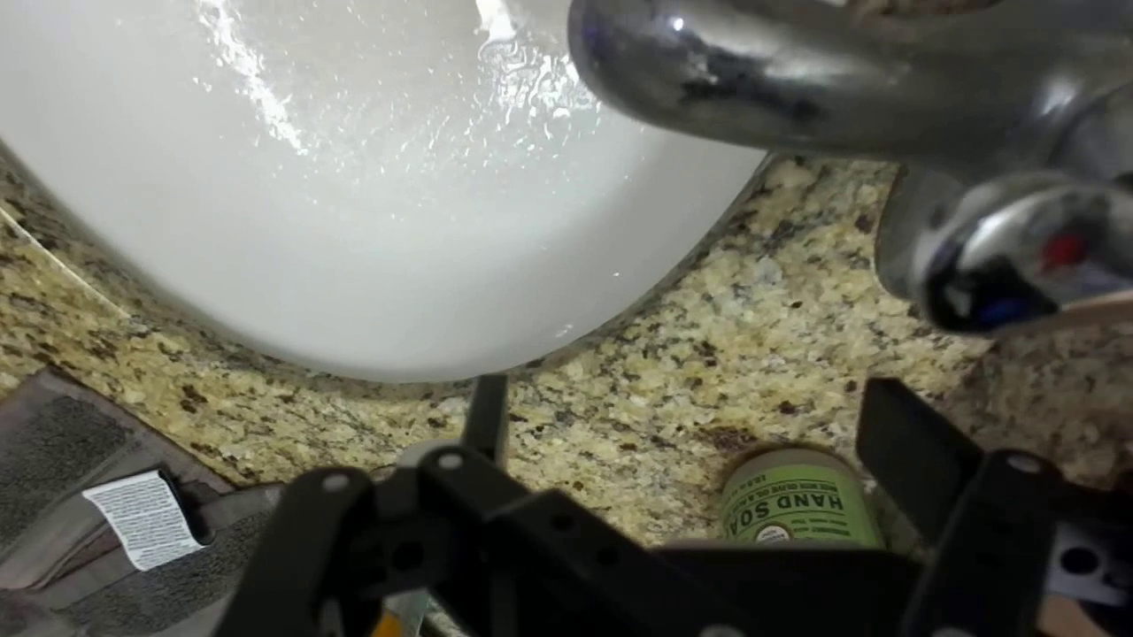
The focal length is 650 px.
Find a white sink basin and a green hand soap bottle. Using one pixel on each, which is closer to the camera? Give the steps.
White sink basin: at (371, 264), depth ≈ 30.7 cm
Green hand soap bottle: at (800, 501), depth ≈ 27.4 cm
Comparison: 27.4 < 30.7
Closer: green hand soap bottle
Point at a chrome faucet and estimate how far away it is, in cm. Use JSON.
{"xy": [797, 80], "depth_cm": 13.4}
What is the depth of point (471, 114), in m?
0.252
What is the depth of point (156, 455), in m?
0.346
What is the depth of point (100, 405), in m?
0.334
